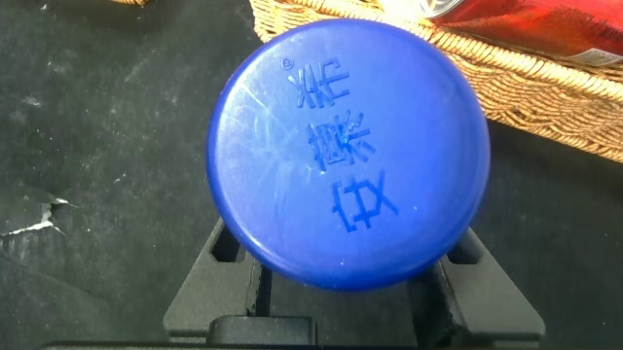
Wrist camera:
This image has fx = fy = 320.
The picture puts the point at (191, 227) at a depth of 228 mm.
The depth of the point at (572, 130) exceeds that of the point at (478, 37) by 32 mm.
The estimated depth of the point at (66, 160) from the camera is 245 mm.
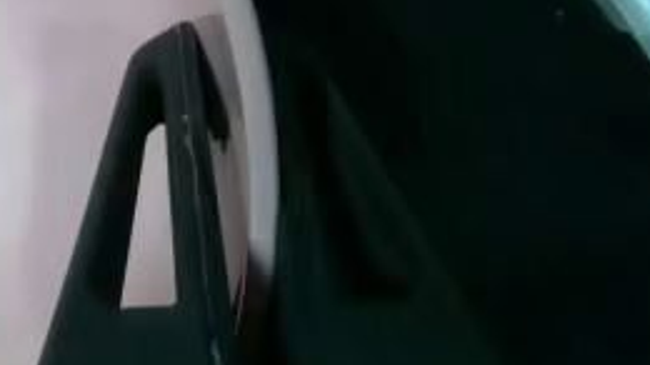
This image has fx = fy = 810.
The picture puts the point at (401, 148) at a depth of 165 mm.
The estimated depth of the point at (551, 311) from the camera is 180 mm.
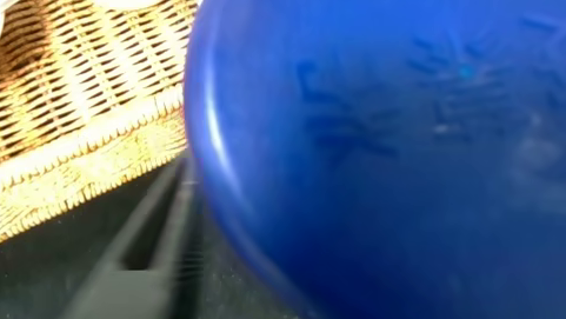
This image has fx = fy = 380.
The picture puts the point at (34, 194) at a depth of 162 mm.
The estimated depth of the point at (25, 131) from the camera is 196 mm.
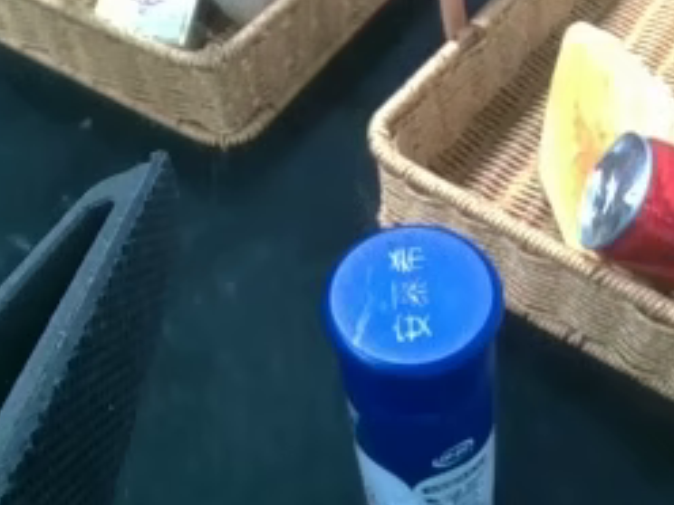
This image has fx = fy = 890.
The picture puts the point at (175, 479) at a depth of 404 mm.
The estimated depth of the point at (621, 196) from the camera is 346 mm.
